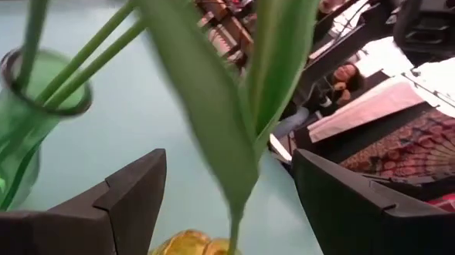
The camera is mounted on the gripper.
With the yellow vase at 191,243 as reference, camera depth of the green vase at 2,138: closer.
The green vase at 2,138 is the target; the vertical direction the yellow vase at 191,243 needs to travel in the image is up.
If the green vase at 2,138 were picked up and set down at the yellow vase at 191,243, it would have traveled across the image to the right.
